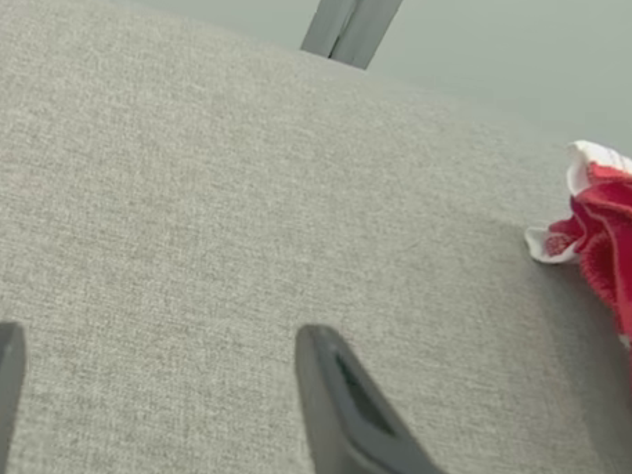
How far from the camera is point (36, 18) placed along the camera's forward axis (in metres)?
0.30

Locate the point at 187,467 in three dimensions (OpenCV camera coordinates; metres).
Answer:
(-0.030, 0.056, 0.159)

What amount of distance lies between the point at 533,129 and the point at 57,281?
0.32m

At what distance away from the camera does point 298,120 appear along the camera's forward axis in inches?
12.44

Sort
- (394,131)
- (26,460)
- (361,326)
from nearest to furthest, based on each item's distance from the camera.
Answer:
1. (26,460)
2. (361,326)
3. (394,131)

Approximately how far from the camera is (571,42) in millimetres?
761

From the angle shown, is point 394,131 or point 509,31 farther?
point 509,31

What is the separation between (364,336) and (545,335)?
0.08 meters

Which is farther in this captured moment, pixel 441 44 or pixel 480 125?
pixel 441 44

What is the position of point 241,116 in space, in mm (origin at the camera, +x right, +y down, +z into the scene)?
(-32, -52, 299)

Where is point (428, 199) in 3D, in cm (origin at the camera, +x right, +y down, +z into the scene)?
(4.4, -1.5, 30.4)

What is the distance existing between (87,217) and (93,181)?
1.9cm

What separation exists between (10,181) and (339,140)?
15.7 cm

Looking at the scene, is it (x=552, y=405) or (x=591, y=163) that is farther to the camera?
(x=591, y=163)

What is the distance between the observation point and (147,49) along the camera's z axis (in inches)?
12.65

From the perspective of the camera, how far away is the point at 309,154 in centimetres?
29.5

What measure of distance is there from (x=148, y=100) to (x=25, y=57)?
0.05 meters

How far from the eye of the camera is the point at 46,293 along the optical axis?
0.582 feet

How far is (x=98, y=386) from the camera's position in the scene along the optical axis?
16.3 cm

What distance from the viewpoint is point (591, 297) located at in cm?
29.4

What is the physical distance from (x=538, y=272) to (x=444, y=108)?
14.9cm

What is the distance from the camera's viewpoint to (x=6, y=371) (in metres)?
0.09

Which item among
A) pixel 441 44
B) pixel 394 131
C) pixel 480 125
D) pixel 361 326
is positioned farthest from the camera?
pixel 441 44
